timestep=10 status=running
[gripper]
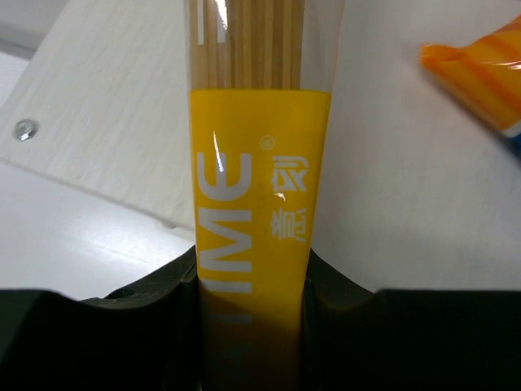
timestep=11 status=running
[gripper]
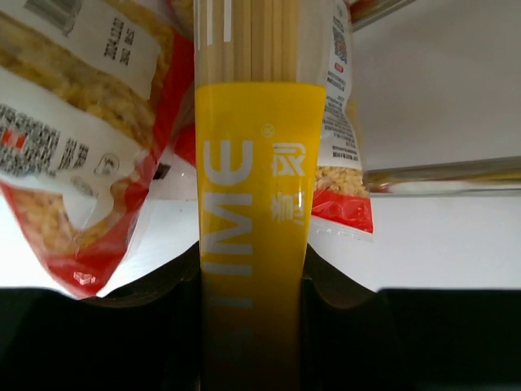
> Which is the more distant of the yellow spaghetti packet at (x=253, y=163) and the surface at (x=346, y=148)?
The surface at (x=346, y=148), I'd say.
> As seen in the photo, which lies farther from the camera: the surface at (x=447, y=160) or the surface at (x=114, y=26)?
It's the surface at (x=447, y=160).
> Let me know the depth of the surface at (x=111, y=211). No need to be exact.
The surface at (x=111, y=211) sits about 0.13 meters away.
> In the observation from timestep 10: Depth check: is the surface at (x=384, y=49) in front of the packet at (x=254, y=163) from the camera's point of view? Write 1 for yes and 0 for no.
0
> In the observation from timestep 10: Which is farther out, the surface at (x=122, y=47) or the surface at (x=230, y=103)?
The surface at (x=122, y=47) is the farther one.
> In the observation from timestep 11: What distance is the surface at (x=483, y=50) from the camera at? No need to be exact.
Estimated at 0.24 meters.
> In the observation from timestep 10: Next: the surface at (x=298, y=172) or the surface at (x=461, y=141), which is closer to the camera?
The surface at (x=298, y=172) sits closer.
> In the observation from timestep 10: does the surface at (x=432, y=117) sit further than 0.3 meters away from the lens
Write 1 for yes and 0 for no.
0
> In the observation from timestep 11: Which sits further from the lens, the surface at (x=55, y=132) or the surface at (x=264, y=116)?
The surface at (x=55, y=132) sits farther back.
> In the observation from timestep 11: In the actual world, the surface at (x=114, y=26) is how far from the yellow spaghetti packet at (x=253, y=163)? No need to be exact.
Roughly 0.13 meters in a straight line.
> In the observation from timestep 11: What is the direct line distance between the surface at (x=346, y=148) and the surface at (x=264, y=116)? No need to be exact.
Looks like 0.18 meters.
